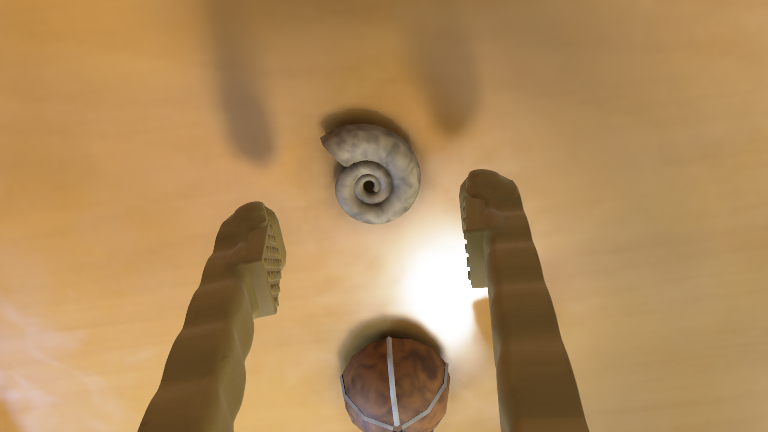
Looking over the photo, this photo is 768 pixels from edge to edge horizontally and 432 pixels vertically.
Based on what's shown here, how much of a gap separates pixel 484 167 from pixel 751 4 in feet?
0.365

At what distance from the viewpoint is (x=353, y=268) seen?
22.7 centimetres

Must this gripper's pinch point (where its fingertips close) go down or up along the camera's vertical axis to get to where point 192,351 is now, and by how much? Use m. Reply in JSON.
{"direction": "down", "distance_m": 0.025}

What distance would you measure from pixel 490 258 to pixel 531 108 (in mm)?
99

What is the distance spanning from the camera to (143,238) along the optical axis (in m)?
0.221

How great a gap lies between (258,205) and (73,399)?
6.71 inches

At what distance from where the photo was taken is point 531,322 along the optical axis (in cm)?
9.7

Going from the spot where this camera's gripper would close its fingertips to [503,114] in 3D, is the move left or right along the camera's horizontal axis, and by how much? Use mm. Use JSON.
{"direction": "right", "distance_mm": 51}

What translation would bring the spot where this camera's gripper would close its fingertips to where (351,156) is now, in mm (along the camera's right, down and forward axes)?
(-8, -25, 21)

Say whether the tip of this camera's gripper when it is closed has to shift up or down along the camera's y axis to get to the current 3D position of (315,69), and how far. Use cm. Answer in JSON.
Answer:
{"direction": "up", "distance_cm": 5.8}

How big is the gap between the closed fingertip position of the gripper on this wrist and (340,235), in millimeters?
50

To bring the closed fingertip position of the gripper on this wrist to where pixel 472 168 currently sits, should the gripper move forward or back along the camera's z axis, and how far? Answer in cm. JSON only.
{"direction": "forward", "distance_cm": 3.7}

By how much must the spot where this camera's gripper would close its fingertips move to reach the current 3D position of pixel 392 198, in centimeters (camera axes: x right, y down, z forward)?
(0.8, -0.9, 3.0)

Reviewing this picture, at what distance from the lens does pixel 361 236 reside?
22.1 cm

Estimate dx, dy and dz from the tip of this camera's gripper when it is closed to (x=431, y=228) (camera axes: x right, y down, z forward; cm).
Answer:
(2.5, 0.3, 4.6)

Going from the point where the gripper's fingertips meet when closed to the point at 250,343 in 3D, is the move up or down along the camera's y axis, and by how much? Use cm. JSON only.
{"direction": "down", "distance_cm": 2.9}

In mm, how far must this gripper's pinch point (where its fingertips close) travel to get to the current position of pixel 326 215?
48

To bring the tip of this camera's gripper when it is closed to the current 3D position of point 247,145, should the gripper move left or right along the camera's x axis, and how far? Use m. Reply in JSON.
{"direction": "left", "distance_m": 0.050}

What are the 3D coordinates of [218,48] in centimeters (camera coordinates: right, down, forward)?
(-6.2, -6.2, 19.2)

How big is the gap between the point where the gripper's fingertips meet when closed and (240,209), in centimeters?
4.3
